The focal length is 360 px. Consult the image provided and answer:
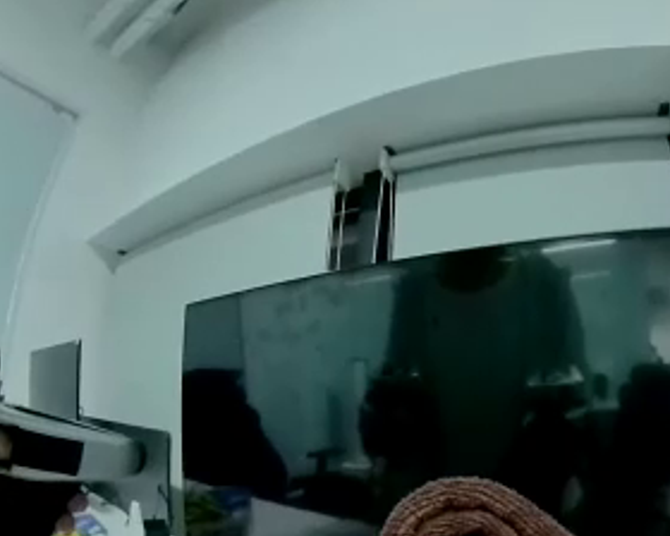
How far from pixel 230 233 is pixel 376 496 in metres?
1.083

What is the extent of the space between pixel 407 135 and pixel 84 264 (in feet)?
5.074

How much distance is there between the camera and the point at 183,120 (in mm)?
1474

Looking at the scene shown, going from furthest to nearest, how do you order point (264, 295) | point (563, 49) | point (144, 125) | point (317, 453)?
1. point (144, 125)
2. point (563, 49)
3. point (264, 295)
4. point (317, 453)

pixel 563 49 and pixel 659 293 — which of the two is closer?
pixel 659 293

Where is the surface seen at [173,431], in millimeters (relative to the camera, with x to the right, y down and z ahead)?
(-547, 502, 1087)

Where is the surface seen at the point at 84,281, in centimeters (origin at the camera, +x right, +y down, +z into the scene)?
(-116.8, 1.0, 161.4)

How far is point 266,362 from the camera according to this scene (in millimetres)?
396

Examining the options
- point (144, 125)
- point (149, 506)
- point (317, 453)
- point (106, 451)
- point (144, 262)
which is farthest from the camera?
point (144, 125)

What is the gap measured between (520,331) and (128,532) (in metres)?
0.964

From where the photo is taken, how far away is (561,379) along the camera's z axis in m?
0.220

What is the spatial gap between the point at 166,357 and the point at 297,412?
1.047 m

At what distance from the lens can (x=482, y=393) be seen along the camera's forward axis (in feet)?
0.823

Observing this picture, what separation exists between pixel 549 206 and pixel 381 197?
45.7cm

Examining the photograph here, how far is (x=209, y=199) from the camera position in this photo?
130.3 cm

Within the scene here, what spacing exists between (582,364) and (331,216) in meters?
0.843

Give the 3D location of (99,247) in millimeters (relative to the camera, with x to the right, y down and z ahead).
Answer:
(-1130, -140, 1694)

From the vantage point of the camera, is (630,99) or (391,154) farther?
(391,154)

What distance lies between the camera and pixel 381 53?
3.004 ft

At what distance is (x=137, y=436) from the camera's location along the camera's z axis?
83.2 centimetres

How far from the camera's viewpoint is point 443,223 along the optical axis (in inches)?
33.79

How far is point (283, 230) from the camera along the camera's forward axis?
1094 millimetres

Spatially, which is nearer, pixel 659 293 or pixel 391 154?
pixel 659 293
